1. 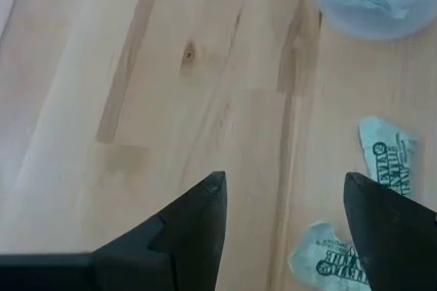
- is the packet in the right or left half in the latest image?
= right
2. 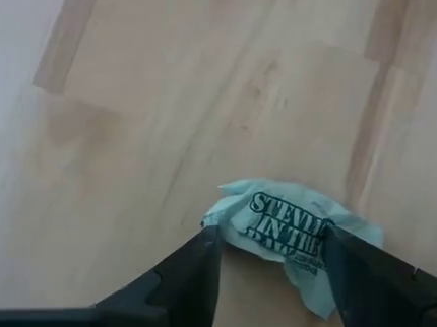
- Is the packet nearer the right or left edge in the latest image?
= right
